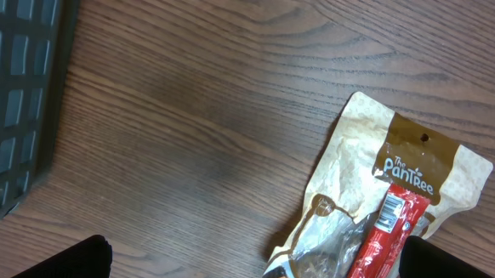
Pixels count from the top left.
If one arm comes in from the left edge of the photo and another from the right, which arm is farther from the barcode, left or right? left
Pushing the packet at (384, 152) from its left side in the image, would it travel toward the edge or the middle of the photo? the edge
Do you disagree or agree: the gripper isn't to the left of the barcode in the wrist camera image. disagree
